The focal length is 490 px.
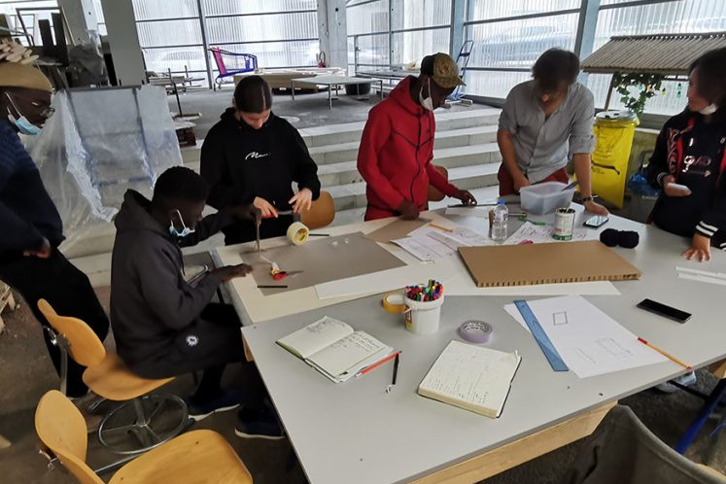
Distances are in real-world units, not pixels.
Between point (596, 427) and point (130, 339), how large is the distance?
1547 millimetres

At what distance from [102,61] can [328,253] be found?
5824mm

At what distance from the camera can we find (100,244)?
13.0 ft

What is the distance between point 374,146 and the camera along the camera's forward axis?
2458 millimetres

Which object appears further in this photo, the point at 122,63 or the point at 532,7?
the point at 532,7

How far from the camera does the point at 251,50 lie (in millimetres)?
13226

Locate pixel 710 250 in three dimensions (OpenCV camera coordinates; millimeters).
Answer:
(1398, 39, 2021)

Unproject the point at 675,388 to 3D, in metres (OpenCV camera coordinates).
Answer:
(1.55, 0.73, 2.44)

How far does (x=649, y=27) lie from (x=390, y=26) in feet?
21.9

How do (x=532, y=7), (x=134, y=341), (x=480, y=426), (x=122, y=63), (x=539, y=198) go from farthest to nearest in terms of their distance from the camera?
1. (x=532, y=7)
2. (x=122, y=63)
3. (x=539, y=198)
4. (x=134, y=341)
5. (x=480, y=426)

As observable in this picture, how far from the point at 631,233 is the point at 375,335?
1.27 meters

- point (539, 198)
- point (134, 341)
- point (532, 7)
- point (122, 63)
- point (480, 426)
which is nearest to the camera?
point (480, 426)

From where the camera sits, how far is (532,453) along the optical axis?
3.85 feet

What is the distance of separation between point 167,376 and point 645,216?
4.18 m

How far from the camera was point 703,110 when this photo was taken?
2091 mm

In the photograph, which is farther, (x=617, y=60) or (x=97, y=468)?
(x=617, y=60)

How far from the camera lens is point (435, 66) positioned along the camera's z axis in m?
2.27

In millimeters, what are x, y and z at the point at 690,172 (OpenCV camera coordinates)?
(1415, -295, 2193)

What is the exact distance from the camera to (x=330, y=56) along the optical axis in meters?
13.3

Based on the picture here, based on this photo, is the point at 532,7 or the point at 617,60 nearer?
the point at 617,60

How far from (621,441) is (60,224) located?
7.65ft

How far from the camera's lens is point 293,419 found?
1124 millimetres

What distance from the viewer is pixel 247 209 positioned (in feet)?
7.13
